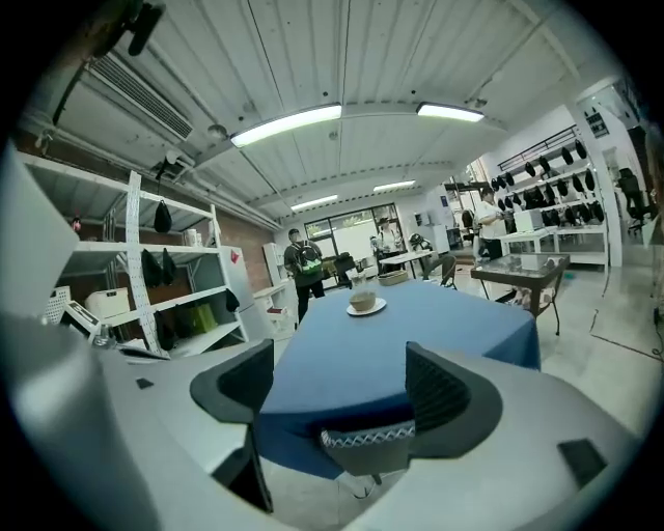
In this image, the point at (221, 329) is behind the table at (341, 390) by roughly 3.8 ft.
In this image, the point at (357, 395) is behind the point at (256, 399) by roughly 0.5 ft.
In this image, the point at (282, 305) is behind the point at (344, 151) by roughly 2.8 ft.
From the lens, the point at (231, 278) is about 5.7 ft away.
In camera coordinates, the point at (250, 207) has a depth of 9.9 ft.
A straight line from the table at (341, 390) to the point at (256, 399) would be 0.7 ft long.
